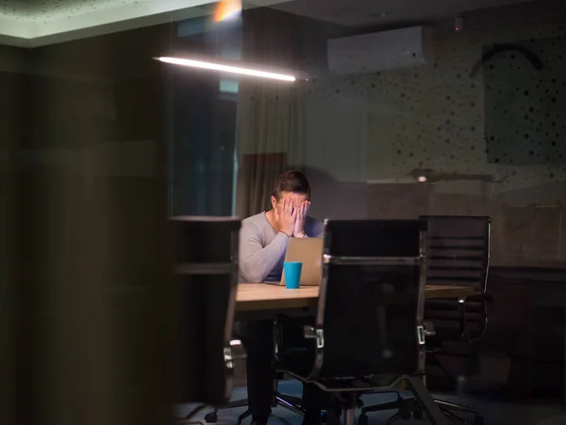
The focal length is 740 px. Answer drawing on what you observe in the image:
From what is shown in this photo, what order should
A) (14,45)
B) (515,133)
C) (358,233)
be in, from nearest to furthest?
(14,45)
(358,233)
(515,133)

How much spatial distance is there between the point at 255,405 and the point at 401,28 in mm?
3276

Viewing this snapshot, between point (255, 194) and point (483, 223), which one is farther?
point (255, 194)

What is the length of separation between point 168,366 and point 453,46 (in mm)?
5127

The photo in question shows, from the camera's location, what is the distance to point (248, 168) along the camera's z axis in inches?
233

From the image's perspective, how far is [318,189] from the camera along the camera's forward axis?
6223 millimetres

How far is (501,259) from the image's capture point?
529cm

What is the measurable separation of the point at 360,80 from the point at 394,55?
0.39m

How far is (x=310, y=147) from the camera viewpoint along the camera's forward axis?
20.3ft

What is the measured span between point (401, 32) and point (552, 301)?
2.27 metres

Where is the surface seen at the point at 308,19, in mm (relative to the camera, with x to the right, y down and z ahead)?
(209, -1557, 5957)

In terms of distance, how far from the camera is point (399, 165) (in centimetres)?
582

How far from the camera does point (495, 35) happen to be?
5332mm

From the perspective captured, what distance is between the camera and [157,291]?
0.81 m

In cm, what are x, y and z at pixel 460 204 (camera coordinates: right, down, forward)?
(132, -6, 550)

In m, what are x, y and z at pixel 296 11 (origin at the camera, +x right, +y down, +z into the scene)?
(0.11, -1.54, 5.68)

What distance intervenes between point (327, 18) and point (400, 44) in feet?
2.00

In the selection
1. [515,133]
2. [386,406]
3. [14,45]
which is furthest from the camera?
[515,133]

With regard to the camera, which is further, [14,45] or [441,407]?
[441,407]

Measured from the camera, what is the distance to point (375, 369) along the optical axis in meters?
3.03

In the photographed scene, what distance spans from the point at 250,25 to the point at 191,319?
508 centimetres

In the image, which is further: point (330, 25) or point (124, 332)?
point (330, 25)

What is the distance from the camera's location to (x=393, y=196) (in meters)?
5.83
